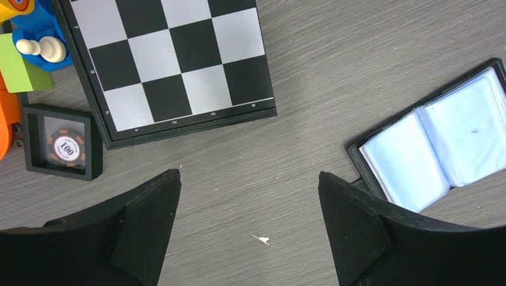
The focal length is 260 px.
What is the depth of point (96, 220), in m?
0.07
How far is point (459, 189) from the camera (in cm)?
27.5
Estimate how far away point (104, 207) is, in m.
0.09
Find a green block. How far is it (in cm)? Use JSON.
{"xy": [25, 77], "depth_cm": 23.4}
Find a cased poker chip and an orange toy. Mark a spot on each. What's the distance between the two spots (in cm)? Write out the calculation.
Cased poker chip: at (65, 141), depth ≈ 26.5 cm
Orange toy: at (9, 101), depth ≈ 24.7 cm
Offset across the image ≈ 5.6 cm
Depth offset = 26.5 − 24.7 = 1.8 cm
Distance = √(offset across the image² + depth offset²) = √(5.6² + 1.8²) = 5.9 cm
